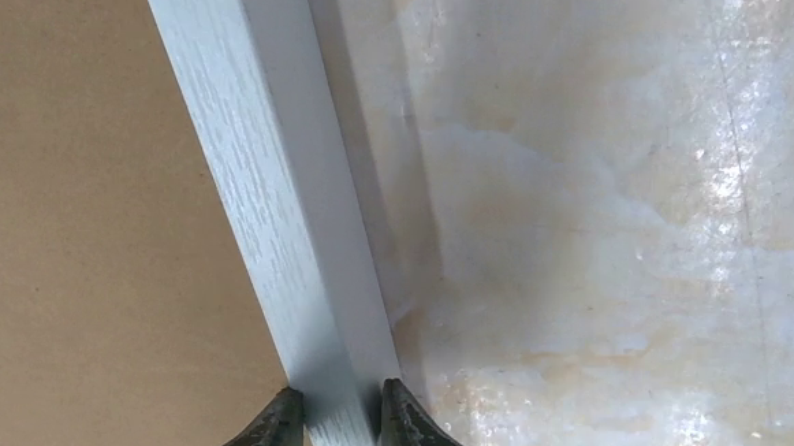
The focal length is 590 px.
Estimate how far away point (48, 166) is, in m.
0.162
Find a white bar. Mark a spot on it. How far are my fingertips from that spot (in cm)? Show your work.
Where the fingertips would meet: pixel (340, 391), depth ≈ 14.9 cm
White bar: pixel (237, 30), depth ≈ 10.1 cm
Ahead = object depth − fingertip depth = 10.1 − 14.9 = -4.8 cm
Right of the fingertips ≈ -1.6 cm
Down from the fingertips ≈ -6.8 cm
Total distance = √(ahead² + right² + down²) = √((-4.8)² + (-1.6)² + (-6.8)²) = 8.5 cm
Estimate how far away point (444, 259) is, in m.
0.138
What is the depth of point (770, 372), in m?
0.126
